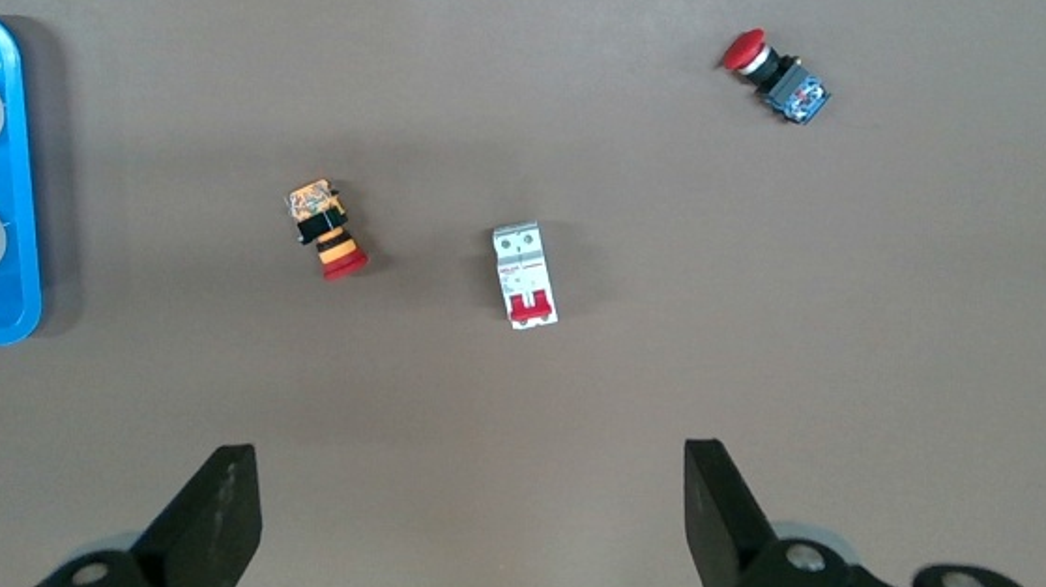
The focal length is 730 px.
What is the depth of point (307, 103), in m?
0.58
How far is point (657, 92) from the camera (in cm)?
57.8
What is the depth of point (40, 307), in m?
0.58
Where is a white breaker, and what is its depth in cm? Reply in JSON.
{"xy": [528, 300], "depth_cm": 53.8}
